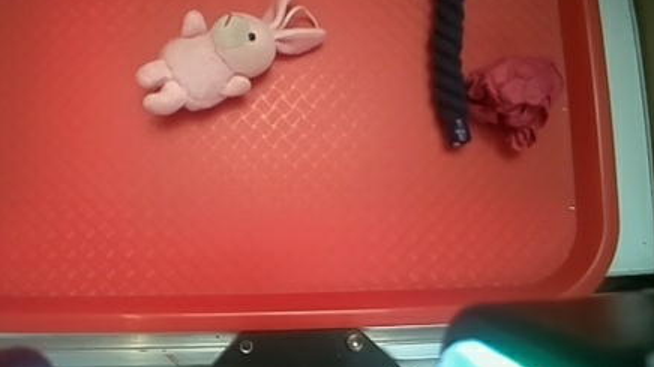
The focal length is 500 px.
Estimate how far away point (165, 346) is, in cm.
28.6
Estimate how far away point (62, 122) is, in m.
0.291
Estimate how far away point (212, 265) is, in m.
0.289
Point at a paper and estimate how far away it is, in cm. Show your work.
Position in the image: (515, 102)
Endpoints: (472, 70), (547, 114)
Apparent size = √((547 - 472)² + (114 - 70)²) = 87 px
True size ≈ 4.8 cm
Distance from the camera = focal length · true size / apparent size = 500 · 4.8 / 87 = 27.6 cm
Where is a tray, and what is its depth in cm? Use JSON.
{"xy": [183, 213], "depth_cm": 29.0}
